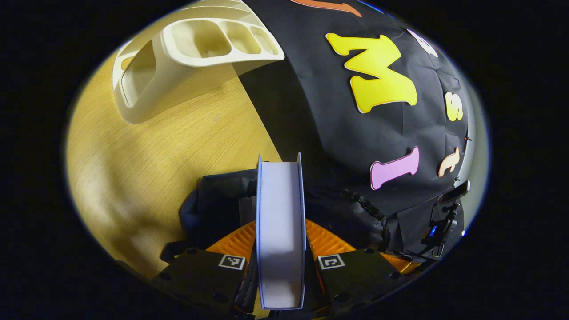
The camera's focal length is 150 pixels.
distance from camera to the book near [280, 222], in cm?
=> approximately 10.5 centimeters
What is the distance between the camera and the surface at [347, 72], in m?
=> approximately 0.317 meters
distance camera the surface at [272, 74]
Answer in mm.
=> approximately 347 millimeters
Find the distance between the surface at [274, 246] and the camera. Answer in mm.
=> approximately 94 millimeters
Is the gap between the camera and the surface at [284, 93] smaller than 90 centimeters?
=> yes
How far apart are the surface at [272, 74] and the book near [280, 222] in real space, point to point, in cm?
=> approximately 43.2 centimeters
